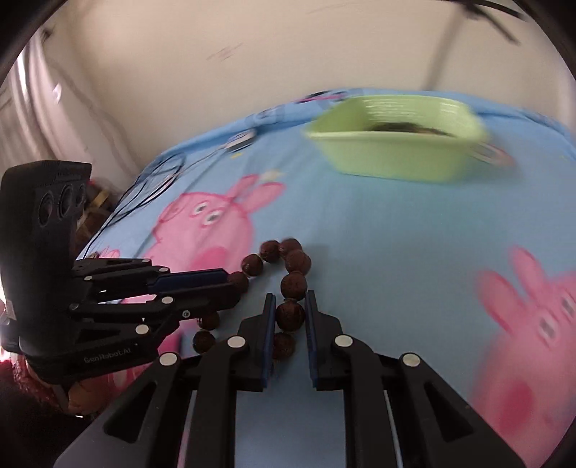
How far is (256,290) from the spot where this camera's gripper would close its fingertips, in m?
0.04

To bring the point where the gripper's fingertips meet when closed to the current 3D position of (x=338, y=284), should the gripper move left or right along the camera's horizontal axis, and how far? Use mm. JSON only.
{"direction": "right", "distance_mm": 30}

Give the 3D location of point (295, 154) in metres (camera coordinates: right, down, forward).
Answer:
(0.008, -0.125, 0.287)

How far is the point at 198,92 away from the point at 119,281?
20.64 inches

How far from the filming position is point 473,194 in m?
0.14

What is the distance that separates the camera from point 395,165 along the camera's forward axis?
179mm

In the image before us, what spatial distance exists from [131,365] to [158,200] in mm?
394

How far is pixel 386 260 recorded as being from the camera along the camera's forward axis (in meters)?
0.14

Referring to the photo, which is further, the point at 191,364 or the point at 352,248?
the point at 352,248

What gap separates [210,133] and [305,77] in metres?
0.28

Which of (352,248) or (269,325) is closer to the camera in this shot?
(269,325)

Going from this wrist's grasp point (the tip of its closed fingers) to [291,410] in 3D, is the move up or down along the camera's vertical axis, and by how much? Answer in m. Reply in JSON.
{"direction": "down", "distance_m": 0.051}

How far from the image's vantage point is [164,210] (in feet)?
1.07

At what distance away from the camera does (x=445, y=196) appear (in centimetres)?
15.2

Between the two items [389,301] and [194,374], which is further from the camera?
[389,301]

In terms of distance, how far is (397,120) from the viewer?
10.19 inches

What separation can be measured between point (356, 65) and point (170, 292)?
45.1 cm

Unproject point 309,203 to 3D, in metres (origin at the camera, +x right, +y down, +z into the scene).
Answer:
(0.019, -0.040, 0.203)

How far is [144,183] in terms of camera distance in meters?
0.55

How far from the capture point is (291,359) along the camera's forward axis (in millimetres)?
114

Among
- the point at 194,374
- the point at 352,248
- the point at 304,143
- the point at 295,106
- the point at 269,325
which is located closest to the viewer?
the point at 194,374

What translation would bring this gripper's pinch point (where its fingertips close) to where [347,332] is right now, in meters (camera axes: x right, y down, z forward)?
(0.031, 0.012, -0.016)

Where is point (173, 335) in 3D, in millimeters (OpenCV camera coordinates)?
(-93, 72, 150)

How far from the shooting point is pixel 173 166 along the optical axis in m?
0.51

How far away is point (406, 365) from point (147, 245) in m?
0.32

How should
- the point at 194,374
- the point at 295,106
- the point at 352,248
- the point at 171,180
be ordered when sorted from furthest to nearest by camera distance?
the point at 171,180, the point at 295,106, the point at 352,248, the point at 194,374

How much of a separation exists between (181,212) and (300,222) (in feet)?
0.65
